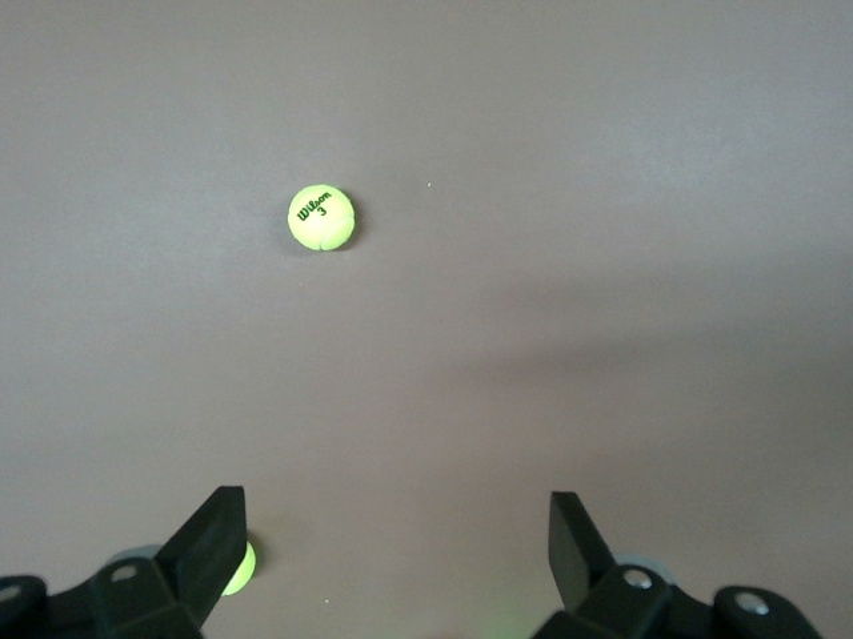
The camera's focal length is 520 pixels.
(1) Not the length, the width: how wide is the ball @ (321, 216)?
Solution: I'd estimate 6.6 centimeters.
